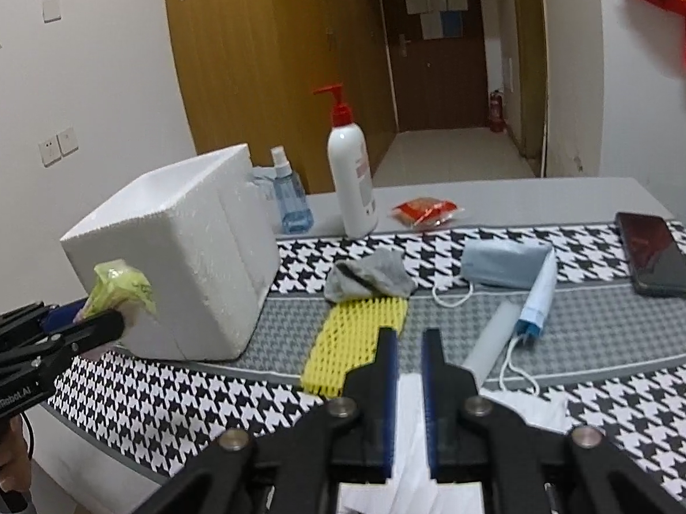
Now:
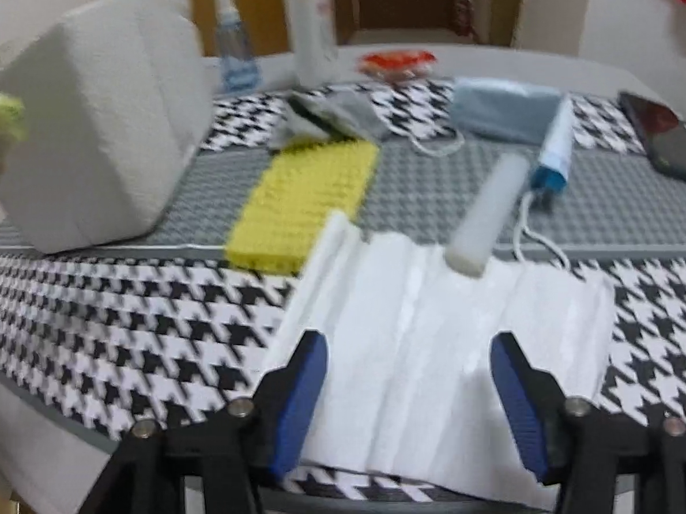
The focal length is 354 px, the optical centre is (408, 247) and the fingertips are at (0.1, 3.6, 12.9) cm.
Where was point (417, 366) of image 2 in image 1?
[425, 460]
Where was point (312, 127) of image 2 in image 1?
[358, 286]
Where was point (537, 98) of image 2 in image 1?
[529, 253]
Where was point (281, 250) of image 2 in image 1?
[340, 385]
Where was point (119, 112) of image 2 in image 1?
[213, 274]
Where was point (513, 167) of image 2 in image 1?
[506, 316]
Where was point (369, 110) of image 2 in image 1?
[400, 268]
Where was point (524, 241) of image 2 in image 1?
[508, 375]
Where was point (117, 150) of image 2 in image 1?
[215, 303]
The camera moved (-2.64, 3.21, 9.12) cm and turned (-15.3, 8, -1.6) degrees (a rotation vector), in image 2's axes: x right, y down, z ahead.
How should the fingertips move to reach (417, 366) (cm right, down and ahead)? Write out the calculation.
In image 1: (425, 460)
Lens distortion: significant, but it mostly cancels in the depth
With the camera's turn undone = (425, 460) rotated by (15.3, -8, 1.6) degrees = (372, 347)
Disparity in x = 372 - 417 = -45 px
Pixels from centre = 372 - 408 = -36 px
Depth = (focal length * move right - pixels from centre * move ahead) / disparity = (354 * (-2.64) - (-36) * 9.12) / (-45) = (-934.56 - (-328.32)) / (-45) = -606.24 / (-45) = 13.5 cm
Right of the camera: about 0.4 cm
Down from the camera: about 4.7 cm
From the fingertips = (right, down, depth) - fingertips = (0.4, 4.7, 13.5) - (0.1, 3.6, 12.9) = (0.3, 1.1, 0.6) cm
If I closed now, would that point be between the fingertips? maybe
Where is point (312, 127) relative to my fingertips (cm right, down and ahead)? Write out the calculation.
In image 1: (358, 286)
Lens distortion: too large to triangulate
Depth by eye: about 23.4 cm
Right of the camera: about -6.7 cm
Down from the camera: about -8.5 cm
From the fingertips = (right, down, depth) - fingertips = (-6.7, -8.5, 23.4) - (0.1, 3.6, 12.9) = (-6.8, -12.1, 10.5) cm
If I closed now, would that point be between the fingertips? no
